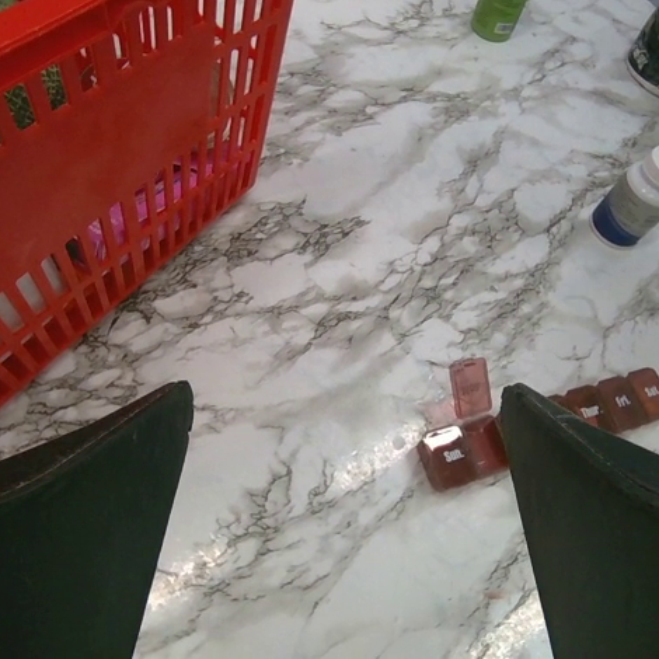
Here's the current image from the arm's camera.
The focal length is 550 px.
the slim bottle at x=647, y=192 depth along approach from the fingertips ... 11.5 inches
sideways offset of the slim bottle at x=647, y=192 from fingertips ... 9.3 inches to the right
